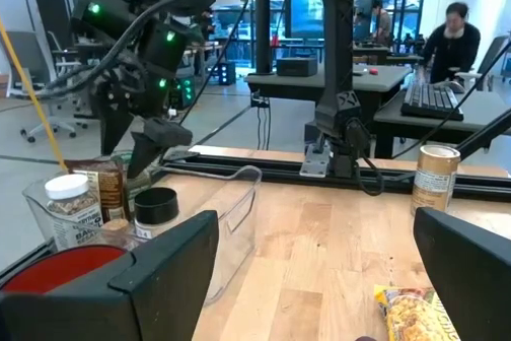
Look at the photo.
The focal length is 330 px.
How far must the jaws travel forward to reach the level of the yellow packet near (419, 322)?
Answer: Looking down the gripper's axis, the fingertips are behind the yellow packet near (419, 322) by 126 mm.
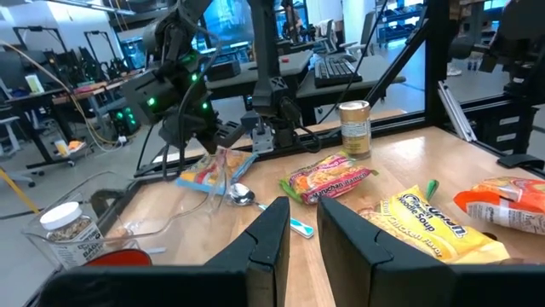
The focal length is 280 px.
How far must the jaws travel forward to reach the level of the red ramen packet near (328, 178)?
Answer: Looking down the gripper's axis, the fingertips are behind the red ramen packet near (328, 178) by 316 mm.
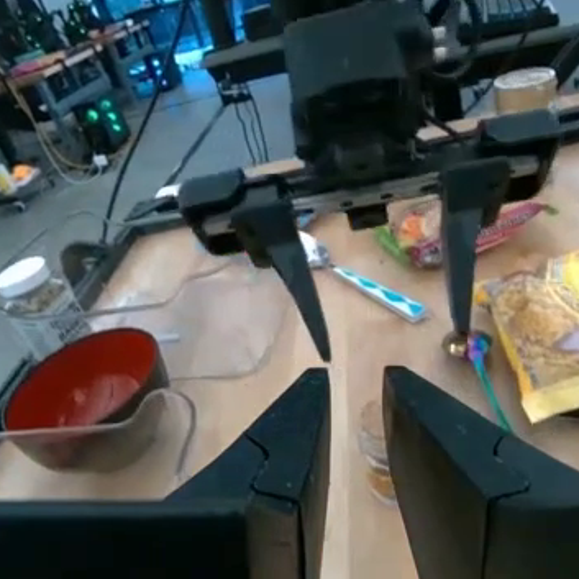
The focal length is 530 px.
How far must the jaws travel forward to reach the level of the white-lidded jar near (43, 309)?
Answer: Looking down the gripper's axis, the fingertips are behind the white-lidded jar near (43, 309) by 320 mm.
